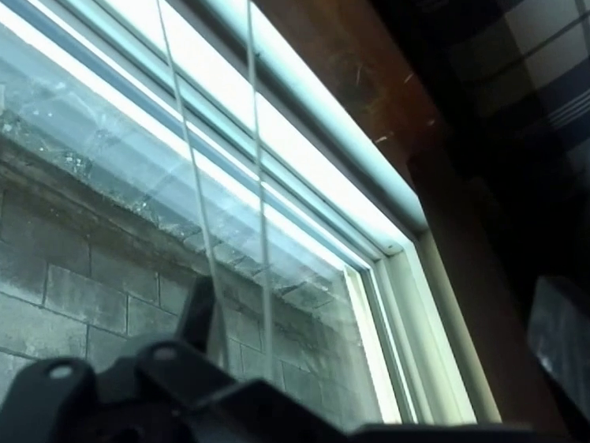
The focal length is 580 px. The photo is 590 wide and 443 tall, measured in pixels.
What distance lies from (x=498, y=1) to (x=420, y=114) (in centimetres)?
26.6

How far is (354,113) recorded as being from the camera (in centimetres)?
49.4

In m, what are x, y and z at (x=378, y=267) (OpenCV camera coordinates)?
(0.106, 0.059, 0.751)

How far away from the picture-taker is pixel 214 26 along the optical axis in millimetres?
452

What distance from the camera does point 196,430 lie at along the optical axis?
0.311 ft

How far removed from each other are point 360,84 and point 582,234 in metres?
0.765

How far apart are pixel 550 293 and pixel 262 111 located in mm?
397

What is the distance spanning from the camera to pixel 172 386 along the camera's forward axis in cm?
10.3

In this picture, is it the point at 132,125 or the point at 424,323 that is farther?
the point at 424,323

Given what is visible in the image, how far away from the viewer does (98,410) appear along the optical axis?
106 millimetres

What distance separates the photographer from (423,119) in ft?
1.686

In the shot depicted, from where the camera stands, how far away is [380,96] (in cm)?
48.4

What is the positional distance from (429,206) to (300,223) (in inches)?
6.61

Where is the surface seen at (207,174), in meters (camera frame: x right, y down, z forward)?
(-0.085, -0.046, 0.559)

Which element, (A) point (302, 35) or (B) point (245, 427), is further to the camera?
(A) point (302, 35)

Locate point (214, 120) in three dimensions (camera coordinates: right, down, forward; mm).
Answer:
(-71, -89, 512)

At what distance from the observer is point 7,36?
0.409 meters

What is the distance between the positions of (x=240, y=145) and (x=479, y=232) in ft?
0.743

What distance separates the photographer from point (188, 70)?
1.540ft

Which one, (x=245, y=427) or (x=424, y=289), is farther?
(x=424, y=289)

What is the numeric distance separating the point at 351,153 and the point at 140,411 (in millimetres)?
510

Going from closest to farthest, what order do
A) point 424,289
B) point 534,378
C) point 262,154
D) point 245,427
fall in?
point 245,427 → point 534,378 → point 262,154 → point 424,289

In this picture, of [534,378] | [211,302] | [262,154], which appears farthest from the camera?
[262,154]
